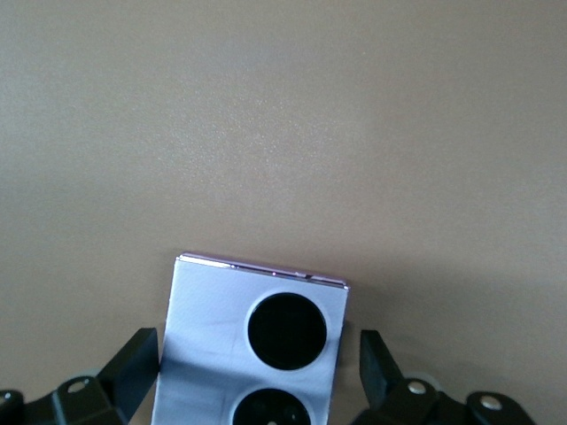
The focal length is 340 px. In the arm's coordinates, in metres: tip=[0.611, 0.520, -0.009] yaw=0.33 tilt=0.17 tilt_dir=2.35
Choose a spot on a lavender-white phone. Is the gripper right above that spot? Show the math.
Lavender-white phone: at (253, 340)
Where the gripper would land: (263, 338)
Offset right in the image ≈ -0.001 m
Offset up in the image ≈ 0.007 m
Image right, in the arm's axes = (cos(yaw), sin(yaw)) = (cos(0.33), sin(0.33)) = (0.946, 0.324)
Image up, in the arm's axes = (-sin(yaw), cos(yaw)) = (-0.324, 0.946)
Move = offset right · image right + offset up · image up = -0.001 · (0.946, 0.324) + 0.007 · (-0.324, 0.946) = (-0.003, 0.006) m
Goal = tip + move = (0.611, 0.520) + (-0.003, 0.006) = (0.608, 0.526) m
Length of the move = √((-0.003)² + 0.006²) = 0.007 m
Lined up (within 0.02 m)? 0.007 < 0.02, so yes
